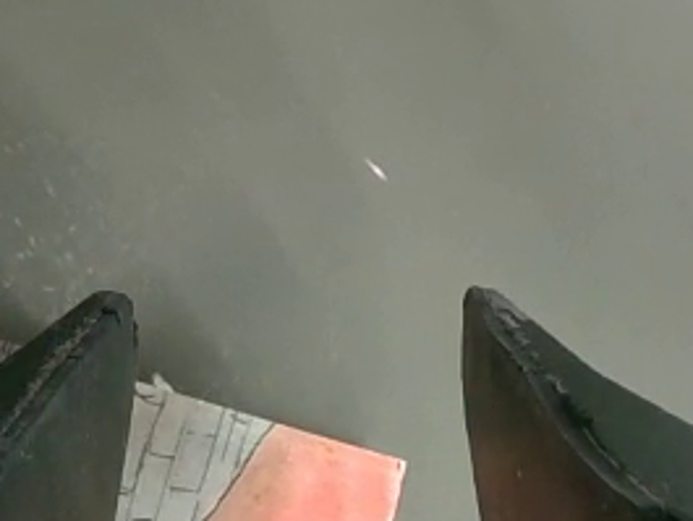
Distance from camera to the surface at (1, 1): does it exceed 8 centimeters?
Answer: Yes
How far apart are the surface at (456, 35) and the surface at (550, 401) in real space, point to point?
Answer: 13.1 centimeters
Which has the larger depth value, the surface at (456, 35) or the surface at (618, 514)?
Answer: The surface at (456, 35)
